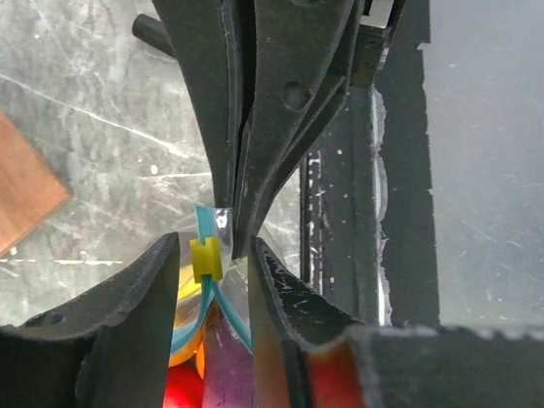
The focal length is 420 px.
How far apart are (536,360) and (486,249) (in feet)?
1.363

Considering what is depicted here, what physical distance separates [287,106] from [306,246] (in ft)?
0.914

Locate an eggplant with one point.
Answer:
(229, 374)

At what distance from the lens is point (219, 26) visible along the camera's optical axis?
103mm

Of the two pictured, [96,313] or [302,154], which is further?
[302,154]

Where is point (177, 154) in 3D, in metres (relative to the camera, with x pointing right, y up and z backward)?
(-0.087, 0.045, -0.380)

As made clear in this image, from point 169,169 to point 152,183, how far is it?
0.064 feet

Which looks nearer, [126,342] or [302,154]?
[126,342]

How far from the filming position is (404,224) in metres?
0.400

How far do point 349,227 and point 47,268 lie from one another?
271 millimetres

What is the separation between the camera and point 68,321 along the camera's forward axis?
71 mm

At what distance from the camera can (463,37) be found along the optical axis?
0.433 metres

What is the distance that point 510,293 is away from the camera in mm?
408

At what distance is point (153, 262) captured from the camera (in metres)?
0.111

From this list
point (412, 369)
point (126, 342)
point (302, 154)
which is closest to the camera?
point (412, 369)

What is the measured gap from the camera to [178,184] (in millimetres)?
377

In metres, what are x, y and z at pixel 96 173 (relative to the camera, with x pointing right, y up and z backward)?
(-0.159, 0.028, -0.367)

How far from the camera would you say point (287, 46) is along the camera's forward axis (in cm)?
10.1
